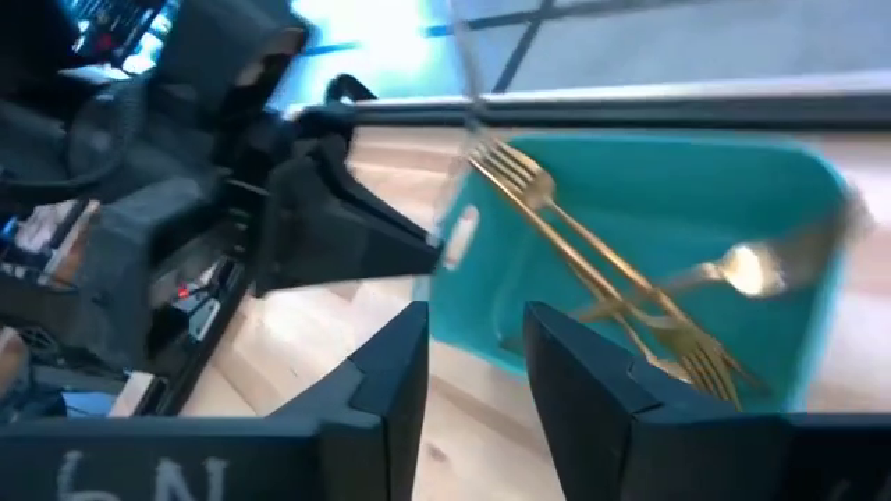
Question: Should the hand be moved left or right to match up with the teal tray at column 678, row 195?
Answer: right

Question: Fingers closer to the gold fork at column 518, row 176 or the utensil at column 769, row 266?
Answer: the utensil

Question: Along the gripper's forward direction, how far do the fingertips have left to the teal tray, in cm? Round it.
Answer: 17 cm

